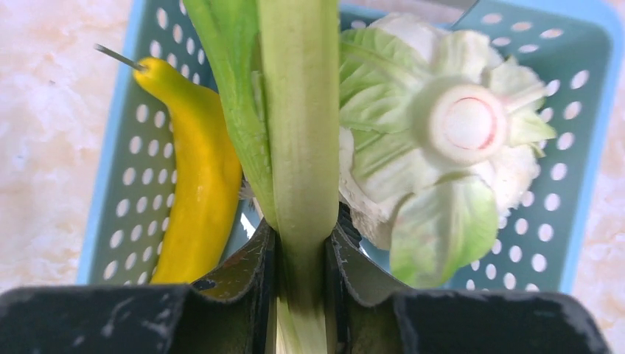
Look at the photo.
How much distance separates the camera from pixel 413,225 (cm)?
The depth is 14.1 cm.
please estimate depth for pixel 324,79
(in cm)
I'd estimate 9.1 cm.
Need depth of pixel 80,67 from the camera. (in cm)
Roughly 21.5 cm.
